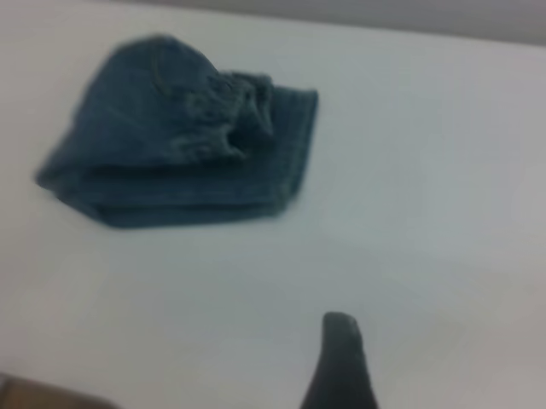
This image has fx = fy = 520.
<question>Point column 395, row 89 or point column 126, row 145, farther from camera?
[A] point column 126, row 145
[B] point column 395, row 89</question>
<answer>[B] point column 395, row 89</answer>
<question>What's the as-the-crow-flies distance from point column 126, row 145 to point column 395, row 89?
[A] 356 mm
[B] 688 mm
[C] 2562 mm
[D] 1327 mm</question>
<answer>[A] 356 mm</answer>
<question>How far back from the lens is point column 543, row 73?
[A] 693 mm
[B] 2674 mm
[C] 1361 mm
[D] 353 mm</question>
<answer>[A] 693 mm</answer>
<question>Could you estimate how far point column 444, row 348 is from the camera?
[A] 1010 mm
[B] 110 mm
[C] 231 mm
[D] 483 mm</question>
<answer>[D] 483 mm</answer>
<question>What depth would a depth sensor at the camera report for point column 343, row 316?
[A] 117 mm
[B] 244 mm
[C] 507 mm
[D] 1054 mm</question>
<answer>[C] 507 mm</answer>
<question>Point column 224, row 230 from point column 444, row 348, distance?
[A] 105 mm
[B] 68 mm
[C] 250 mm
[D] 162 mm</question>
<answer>[C] 250 mm</answer>
